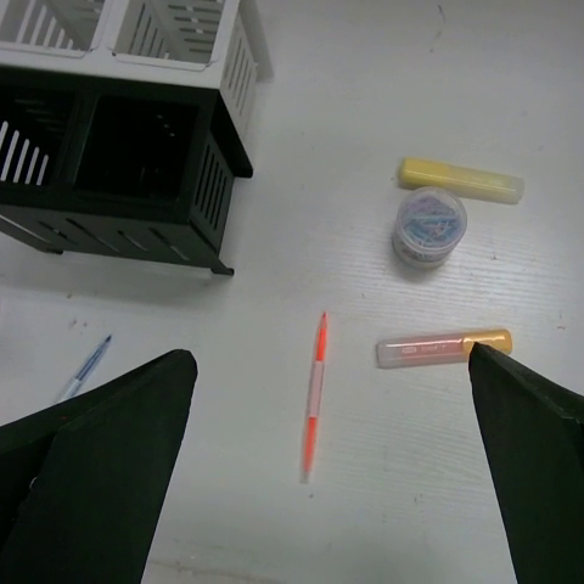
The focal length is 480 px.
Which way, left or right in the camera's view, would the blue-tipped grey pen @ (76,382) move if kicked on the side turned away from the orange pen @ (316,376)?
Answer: right
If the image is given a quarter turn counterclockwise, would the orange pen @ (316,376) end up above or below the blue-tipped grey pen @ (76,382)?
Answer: above
